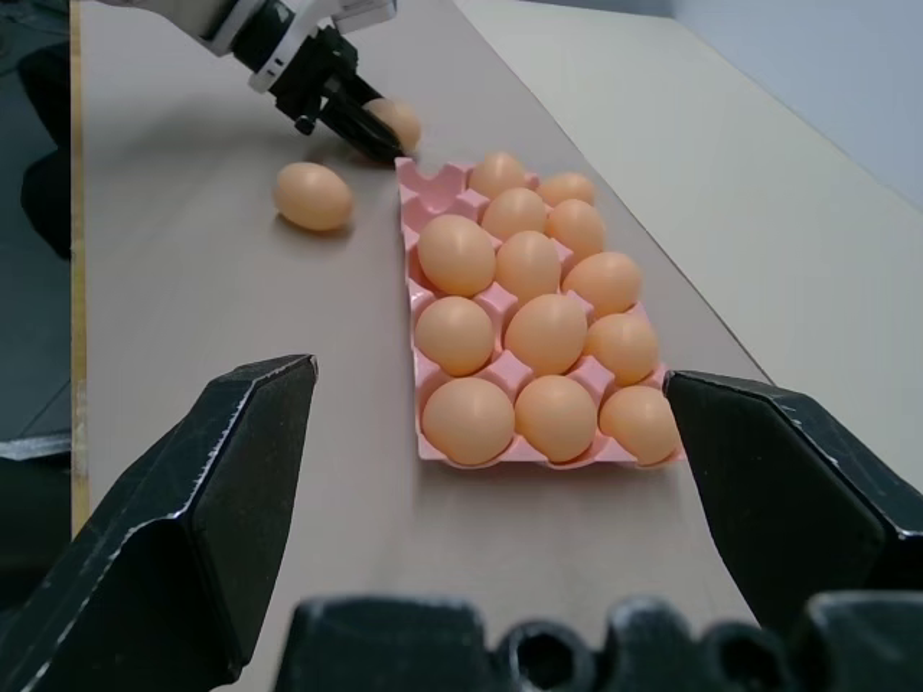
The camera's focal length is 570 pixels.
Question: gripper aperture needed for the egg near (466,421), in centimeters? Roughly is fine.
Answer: 4

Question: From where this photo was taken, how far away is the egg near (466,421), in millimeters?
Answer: 243

